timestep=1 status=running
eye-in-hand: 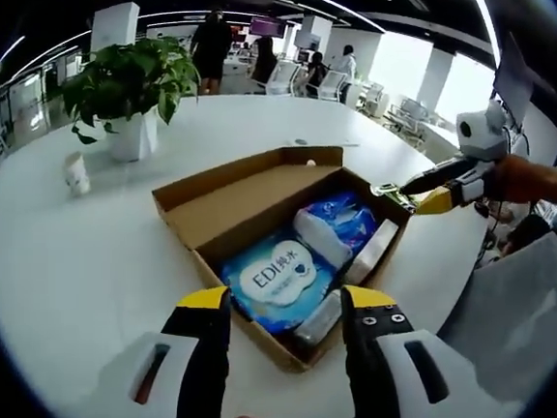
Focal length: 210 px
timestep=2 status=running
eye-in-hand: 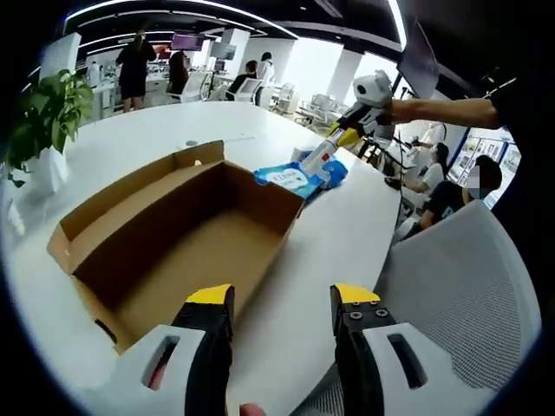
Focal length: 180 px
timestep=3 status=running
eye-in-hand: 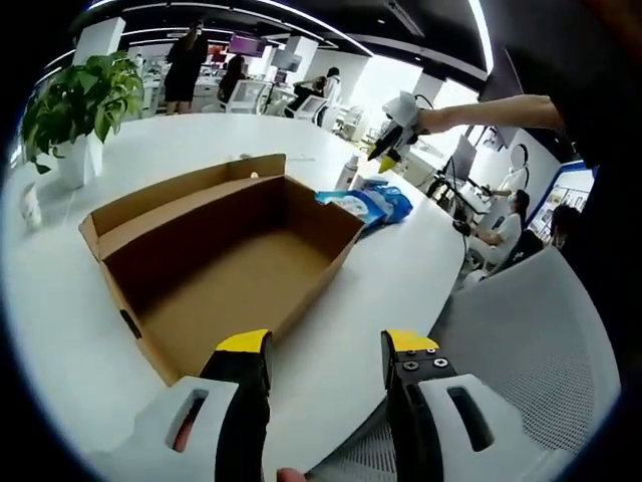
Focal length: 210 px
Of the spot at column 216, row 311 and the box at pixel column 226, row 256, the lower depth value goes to the spot at column 216, row 311.
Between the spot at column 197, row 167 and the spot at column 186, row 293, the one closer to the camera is the spot at column 186, row 293.
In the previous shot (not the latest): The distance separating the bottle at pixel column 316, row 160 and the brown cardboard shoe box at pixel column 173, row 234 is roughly 294 millimetres.
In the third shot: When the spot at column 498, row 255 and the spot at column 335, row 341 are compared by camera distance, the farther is the spot at column 498, row 255.
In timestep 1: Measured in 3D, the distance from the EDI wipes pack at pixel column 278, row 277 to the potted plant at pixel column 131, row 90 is 432 millimetres.
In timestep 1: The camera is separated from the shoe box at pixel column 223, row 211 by 261 millimetres.
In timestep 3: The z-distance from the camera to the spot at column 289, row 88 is 3352 millimetres.
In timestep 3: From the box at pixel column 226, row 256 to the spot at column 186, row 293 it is 80 millimetres.
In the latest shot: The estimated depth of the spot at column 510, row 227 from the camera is 1401 millimetres.
